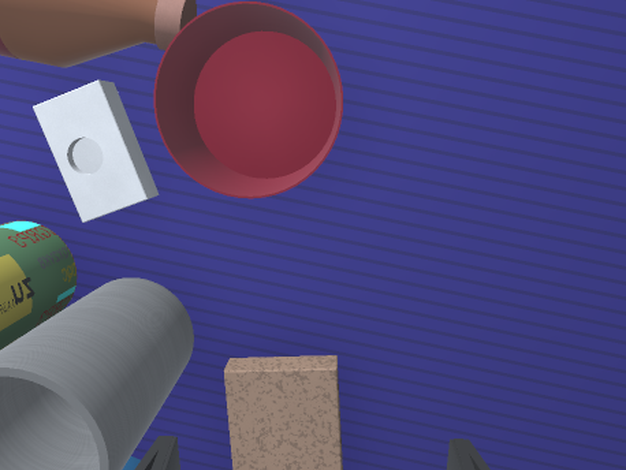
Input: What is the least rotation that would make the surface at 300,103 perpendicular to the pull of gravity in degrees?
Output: 0
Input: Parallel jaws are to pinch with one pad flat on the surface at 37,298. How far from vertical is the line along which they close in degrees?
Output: 90
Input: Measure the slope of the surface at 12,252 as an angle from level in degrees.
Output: 90
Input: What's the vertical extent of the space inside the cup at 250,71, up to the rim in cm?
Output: 6.0
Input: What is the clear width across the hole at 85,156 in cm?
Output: 2.1
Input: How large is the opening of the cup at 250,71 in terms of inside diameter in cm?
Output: 8.9
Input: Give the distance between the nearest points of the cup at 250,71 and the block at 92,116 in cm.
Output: 3.8
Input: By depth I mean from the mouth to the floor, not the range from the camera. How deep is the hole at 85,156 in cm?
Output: 0.7
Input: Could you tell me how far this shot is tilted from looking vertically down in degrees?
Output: 11
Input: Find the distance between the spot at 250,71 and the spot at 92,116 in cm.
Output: 9.3
